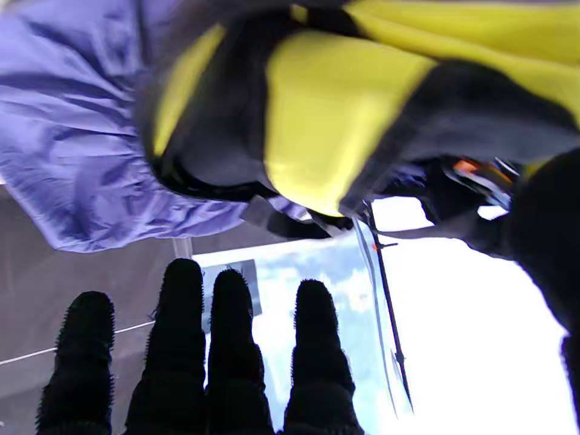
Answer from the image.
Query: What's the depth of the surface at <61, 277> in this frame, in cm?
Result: ~43.1 centimetres
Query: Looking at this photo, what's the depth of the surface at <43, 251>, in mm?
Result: ~423 millimetres
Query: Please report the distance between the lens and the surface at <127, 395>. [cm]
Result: ~46.5 centimetres
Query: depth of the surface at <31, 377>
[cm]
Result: ~38.8 centimetres
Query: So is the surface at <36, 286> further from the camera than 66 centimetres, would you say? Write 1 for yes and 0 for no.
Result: 0
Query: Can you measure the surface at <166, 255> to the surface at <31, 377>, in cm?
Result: ~23.9 centimetres
